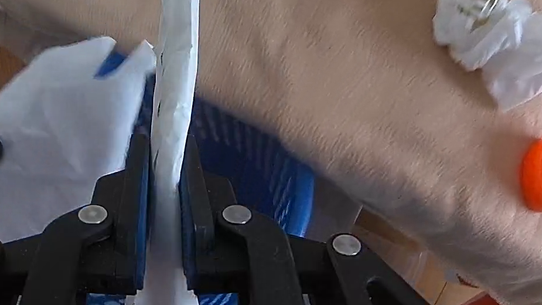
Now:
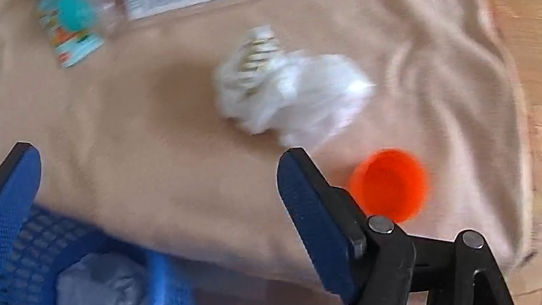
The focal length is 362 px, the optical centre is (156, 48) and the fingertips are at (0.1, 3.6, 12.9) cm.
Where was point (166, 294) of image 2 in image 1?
[305, 228]
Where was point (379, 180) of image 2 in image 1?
out of view
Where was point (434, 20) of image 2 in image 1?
out of view
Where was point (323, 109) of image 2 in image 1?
[541, 65]
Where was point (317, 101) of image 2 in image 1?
[539, 54]
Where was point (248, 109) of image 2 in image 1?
[471, 41]
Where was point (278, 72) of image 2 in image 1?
[508, 12]
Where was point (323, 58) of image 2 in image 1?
[539, 14]
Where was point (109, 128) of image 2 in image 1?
[306, 19]
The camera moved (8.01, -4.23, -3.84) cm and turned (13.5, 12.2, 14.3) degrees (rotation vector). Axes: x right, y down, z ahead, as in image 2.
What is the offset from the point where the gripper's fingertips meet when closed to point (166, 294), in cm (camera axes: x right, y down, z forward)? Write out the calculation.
Same point in image 1: (305, 228)
Lens distortion: too large to triangulate
Estimated depth ~ 22.5 cm
Right of the camera ~ 0.7 cm
Down from the camera ~ 18.3 cm
Offset = (right, down, depth) - fingertips = (0.7, 18.3, 22.5) - (0.1, 3.6, 12.9) = (0.6, 14.7, 9.6) cm
Would closing now pinch that exact spot? no
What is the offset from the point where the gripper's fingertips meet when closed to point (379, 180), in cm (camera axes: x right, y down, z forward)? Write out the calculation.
Same point in image 1: out of view, so can't triangulate
Estimated depth ~ 17.2 cm
Right of the camera ~ 13.1 cm
Down from the camera ~ 7.7 cm
Offset = (right, down, depth) - fingertips = (13.1, 7.7, 17.2) - (0.1, 3.6, 12.9) = (13.0, 4.1, 4.3) cm
Would closing now pinch that exact spot? no
